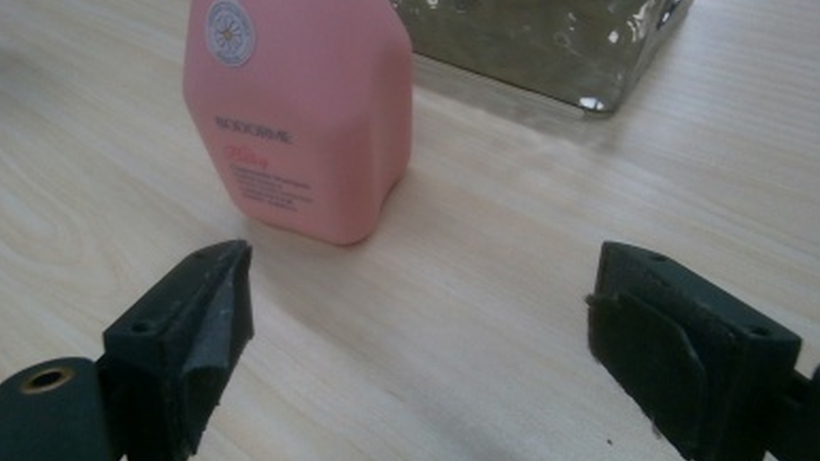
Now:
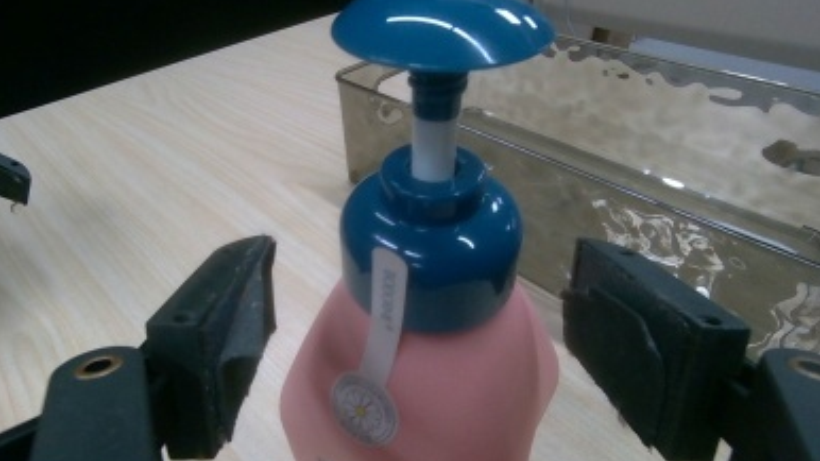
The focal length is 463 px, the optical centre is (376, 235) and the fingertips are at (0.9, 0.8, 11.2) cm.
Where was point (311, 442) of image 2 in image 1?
[207, 103]
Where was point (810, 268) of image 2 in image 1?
out of view
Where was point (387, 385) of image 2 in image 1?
out of view
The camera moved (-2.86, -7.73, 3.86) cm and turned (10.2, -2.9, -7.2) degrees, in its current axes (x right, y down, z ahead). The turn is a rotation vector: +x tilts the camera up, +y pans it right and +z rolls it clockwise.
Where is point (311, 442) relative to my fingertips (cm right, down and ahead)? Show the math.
Match in image 1: (207, 103)
Lens distortion: small
With the camera's turn undone = (207, 103) rotated by (-10.2, 2.9, 7.2) degrees = (251, 172)
Parallax in y = 172 − 442 = -270 px
Pixels from centre = 172 − 235 = -63 px
Depth = (focal length × move down − pixels from centre × move ahead) / parallax = (463 × (-7.73) − (-63) × 3.86) / (-270) = (-3578.99 − (-243.18)) / (-270) = -3335.81 / (-270) = 12.4 cm
Right of the camera = (x − centre x) × depth / focal length = (311 − 376) × 12.4 / 463 = -1.7 cm
Down from the camera = (y − centre y) × depth / focal length = (442 − 235) × 12.4 / 463 = 5.5 cm
Offset = (right, down, depth) − fingertips = (-1.7, 5.5, 12.4) − (0.9, 0.8, 11.2) = (-2.6, 4.7, 1.2) cm
Would the fingertips close on that exact spot? no
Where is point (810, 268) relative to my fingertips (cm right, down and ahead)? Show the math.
Match in image 1: out of view, so can't triangulate
Depth by eye ≈ 14.9 cm
Right of the camera = (x − centre x) × depth / focal length = (810 − 376) × 14.9 / 463 = 14.0 cm
Down from the camera = (y − centre y) × depth / focal length = (268 − 235) × 14.9 / 463 = 1.1 cm
Offset = (right, down, depth) − fingertips = (14.0, 1.1, 14.9) − (0.9, 0.8, 11.2) = (13.1, 0.3, 3.7) cm
Would the fingertips close on that exact spot? no
